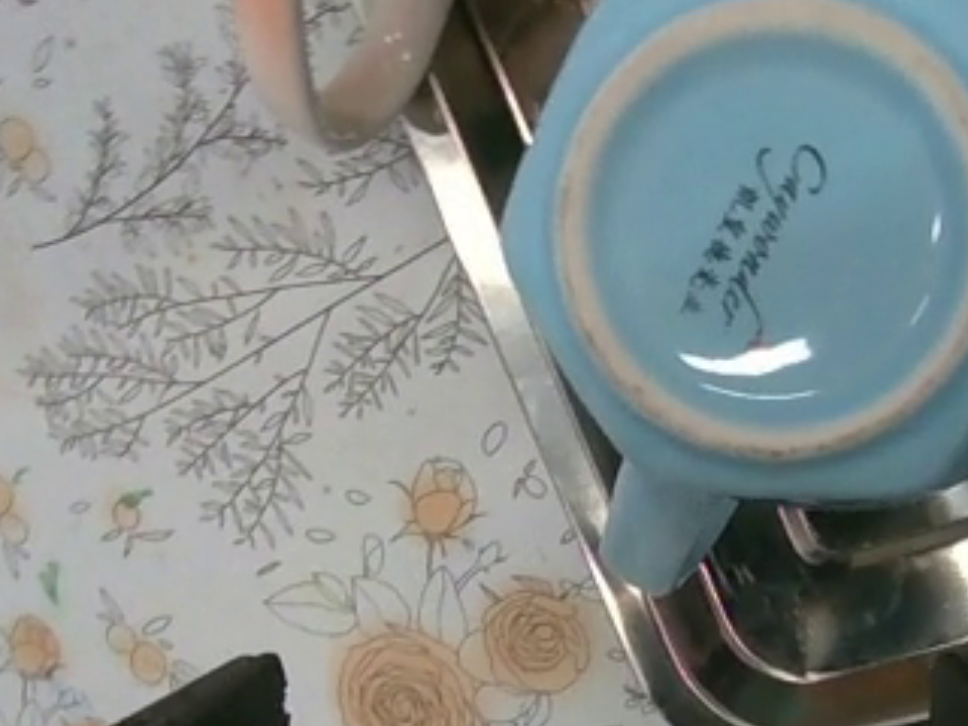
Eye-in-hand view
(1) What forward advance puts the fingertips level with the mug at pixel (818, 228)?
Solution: roughly 0.021 m
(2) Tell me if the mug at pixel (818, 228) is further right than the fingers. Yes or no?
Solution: yes
